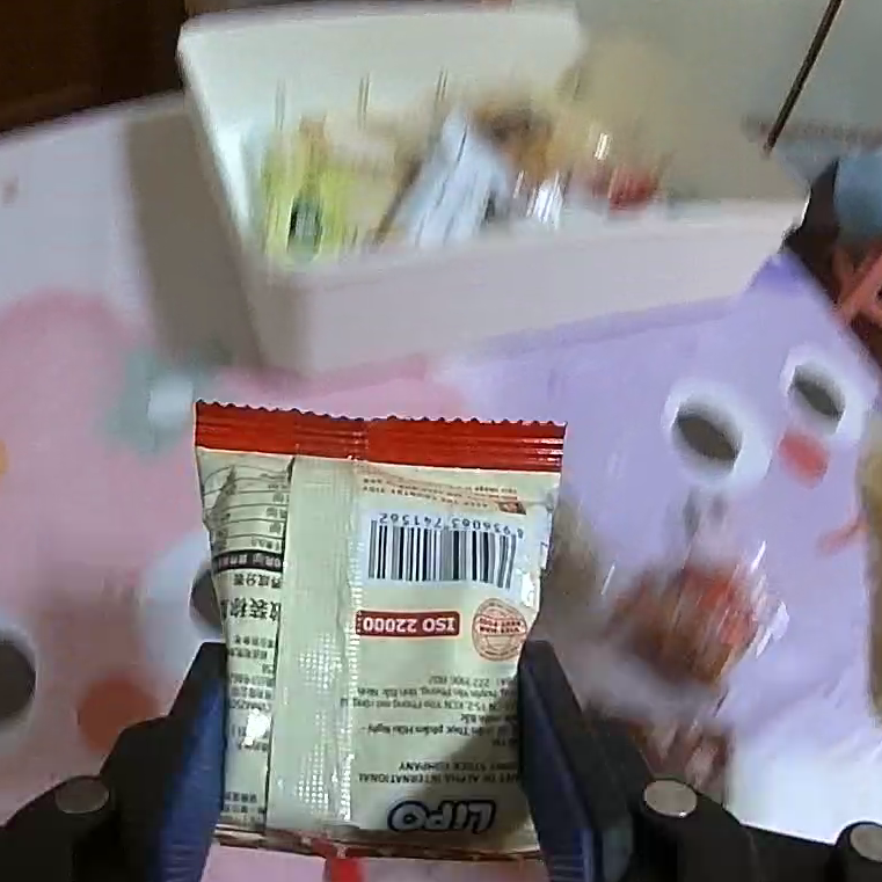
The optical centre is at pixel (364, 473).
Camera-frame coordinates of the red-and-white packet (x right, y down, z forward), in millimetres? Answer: (2, 12, 118)
